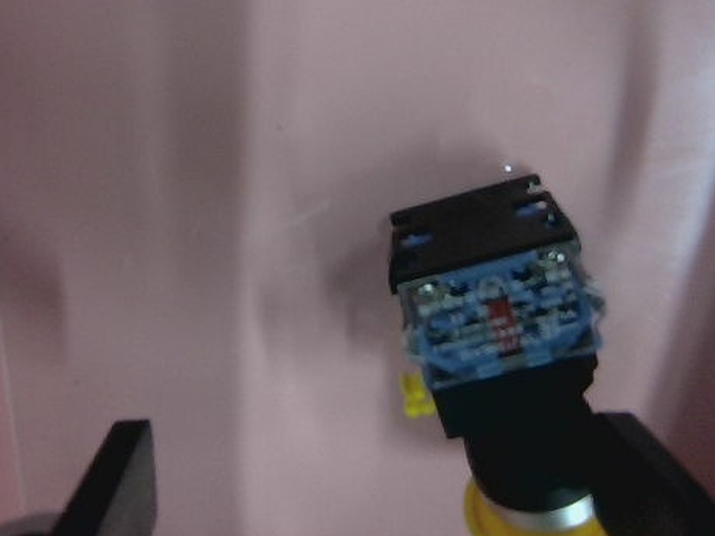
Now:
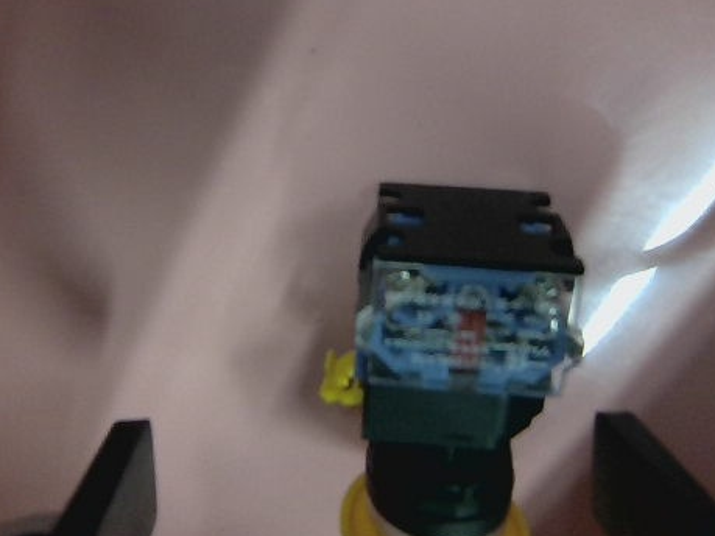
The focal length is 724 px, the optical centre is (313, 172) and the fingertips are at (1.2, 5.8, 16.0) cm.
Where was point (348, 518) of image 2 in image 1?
[473, 516]
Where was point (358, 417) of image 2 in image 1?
[439, 421]
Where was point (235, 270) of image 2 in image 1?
[298, 330]
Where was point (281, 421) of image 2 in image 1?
[389, 449]
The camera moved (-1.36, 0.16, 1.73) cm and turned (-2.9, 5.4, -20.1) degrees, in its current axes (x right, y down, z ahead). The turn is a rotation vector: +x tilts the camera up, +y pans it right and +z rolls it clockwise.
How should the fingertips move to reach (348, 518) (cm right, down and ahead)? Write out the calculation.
Match in image 1: (473, 516)
Lens distortion: small
Corrected for the turn = (473, 516) rotated by (2.9, -5.4, 20.1) degrees = (284, 491)
Parallax in x = 284 - 348 = -64 px
Pixels from centre = 284 - 313 = -29 px
Depth = (focal length * move right - pixels from centre * move ahead) / parallax = (724 * (-1.36) - (-29) * 1.73) / (-64) = (-984.64 - (-50.17)) / (-64) = -934.47 / (-64) = 14.6 cm
Right of the camera = (x - centre x) * depth / focal length = (348 - 313) * 14.6 / 724 = 0.7 cm
Down from the camera = (y - centre y) * depth / focal length = (518 - 172) * 14.6 / 724 = 7.0 cm
Offset = (right, down, depth) - fingertips = (0.7, 7.0, 14.6) - (1.2, 5.8, 16.0) = (-0.5, 1.2, -1.4) cm
Between the fingers? maybe
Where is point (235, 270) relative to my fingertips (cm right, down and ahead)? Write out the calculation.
Match in image 1: (298, 330)
Lens distortion: small
Corrected for the turn = (298, 330) rotated by (2.9, -5.4, 20.1) degrees = (184, 267)
Parallax in x = 184 - 235 = -51 px
Pixels from centre = 184 - 313 = -129 px
Depth = (focal length * move right - pixels from centre * move ahead) / parallax = (724 * (-1.36) - (-129) * 1.73) / (-51) = (-984.64 - (-223.17)) / (-51) = -761.47 / (-51) = 14.9 cm
Right of the camera = (x - centre x) * depth / focal length = (235 - 313) * 14.9 / 724 = -1.6 cm
Down from the camera = (y - centre y) * depth / focal length = (270 - 172) * 14.9 / 724 = 2.0 cm
Offset = (right, down, depth) - fingertips = (-1.6, 2.0, 14.9) - (1.2, 5.8, 16.0) = (-2.8, -3.8, -1.1) cm
Between the fingers? no
